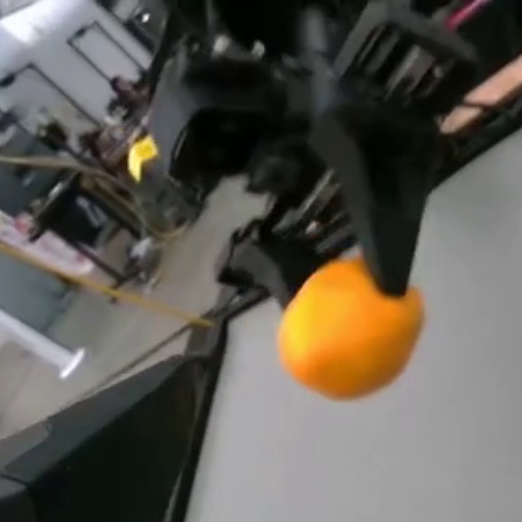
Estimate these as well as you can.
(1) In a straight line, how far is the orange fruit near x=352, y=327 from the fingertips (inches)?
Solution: 3.3 inches.
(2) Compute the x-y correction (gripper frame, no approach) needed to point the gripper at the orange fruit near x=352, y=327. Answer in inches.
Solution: 0.1 inches to the left, 0.9 inches down.
